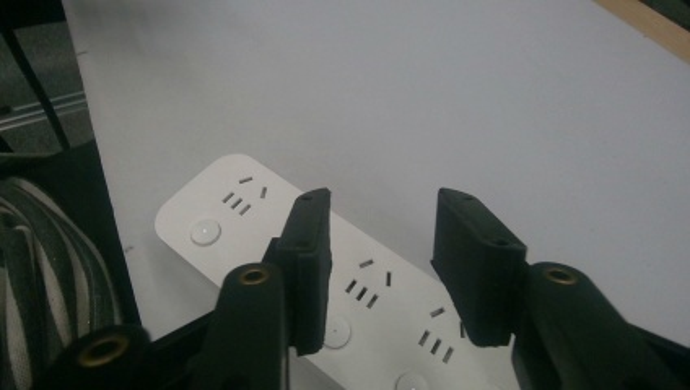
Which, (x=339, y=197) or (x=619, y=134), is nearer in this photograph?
(x=339, y=197)

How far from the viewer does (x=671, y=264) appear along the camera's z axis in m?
0.23

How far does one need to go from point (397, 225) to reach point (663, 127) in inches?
10.12

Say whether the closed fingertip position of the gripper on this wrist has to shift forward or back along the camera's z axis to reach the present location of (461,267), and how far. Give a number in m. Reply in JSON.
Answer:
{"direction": "back", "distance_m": 0.024}

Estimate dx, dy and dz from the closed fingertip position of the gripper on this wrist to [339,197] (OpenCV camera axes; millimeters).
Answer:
(-12, -5, 129)

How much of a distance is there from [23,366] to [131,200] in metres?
0.10

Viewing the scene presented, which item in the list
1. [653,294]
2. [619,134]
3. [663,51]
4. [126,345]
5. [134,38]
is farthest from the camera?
[663,51]

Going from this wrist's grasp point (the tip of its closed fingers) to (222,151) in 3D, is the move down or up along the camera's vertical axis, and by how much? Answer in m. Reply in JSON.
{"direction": "up", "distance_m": 0.037}

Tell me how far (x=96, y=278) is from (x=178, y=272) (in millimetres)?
99

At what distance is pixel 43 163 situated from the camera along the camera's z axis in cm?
34.1

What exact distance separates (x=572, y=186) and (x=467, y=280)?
0.23 metres

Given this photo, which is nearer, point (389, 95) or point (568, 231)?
point (568, 231)

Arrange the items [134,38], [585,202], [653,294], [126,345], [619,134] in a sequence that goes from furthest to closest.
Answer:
1. [134,38]
2. [619,134]
3. [585,202]
4. [653,294]
5. [126,345]

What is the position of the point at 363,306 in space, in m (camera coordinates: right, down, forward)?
(0.009, 0.055, 0.173)

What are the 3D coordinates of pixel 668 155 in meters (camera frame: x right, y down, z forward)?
(0.261, -0.032, 0.283)

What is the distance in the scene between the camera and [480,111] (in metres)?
0.29

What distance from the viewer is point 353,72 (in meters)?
0.31

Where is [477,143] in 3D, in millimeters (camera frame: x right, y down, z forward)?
(104, -40, 276)

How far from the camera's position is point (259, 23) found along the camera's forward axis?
1.113ft

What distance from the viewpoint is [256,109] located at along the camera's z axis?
27.9 centimetres

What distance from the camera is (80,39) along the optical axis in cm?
31.0

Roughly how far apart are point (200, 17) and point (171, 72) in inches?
3.18

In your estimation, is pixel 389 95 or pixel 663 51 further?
pixel 663 51

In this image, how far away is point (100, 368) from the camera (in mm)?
53

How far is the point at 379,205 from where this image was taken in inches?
9.45

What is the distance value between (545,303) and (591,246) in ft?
0.70

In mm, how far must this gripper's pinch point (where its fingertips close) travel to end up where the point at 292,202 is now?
96
